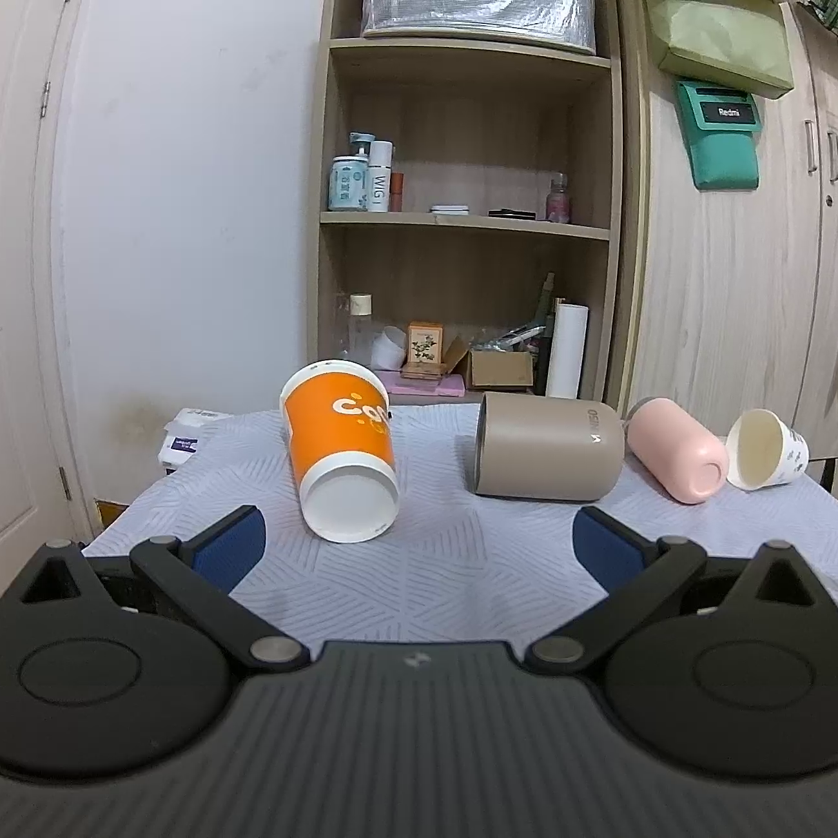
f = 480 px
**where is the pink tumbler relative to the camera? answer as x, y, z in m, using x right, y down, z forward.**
(0.209, 0.037, 0.345)

